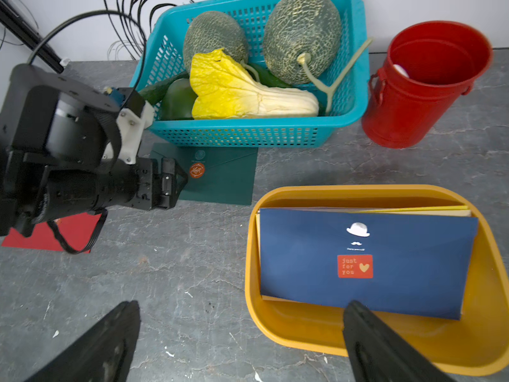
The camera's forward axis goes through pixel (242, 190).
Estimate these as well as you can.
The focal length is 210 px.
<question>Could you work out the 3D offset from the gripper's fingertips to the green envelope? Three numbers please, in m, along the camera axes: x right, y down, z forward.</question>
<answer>(-0.038, -0.086, 0.292)</answer>
